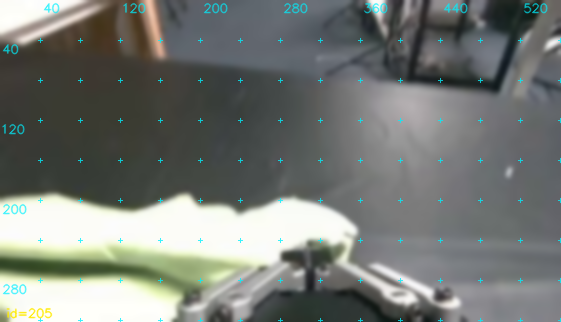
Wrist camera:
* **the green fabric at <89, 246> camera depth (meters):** 0.271
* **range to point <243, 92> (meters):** 0.520
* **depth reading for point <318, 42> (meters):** 2.958
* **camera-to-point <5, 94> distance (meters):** 0.523
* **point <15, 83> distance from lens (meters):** 0.546
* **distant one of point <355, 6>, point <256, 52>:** point <355, 6>
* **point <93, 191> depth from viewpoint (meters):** 0.366
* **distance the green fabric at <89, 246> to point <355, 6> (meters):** 3.738
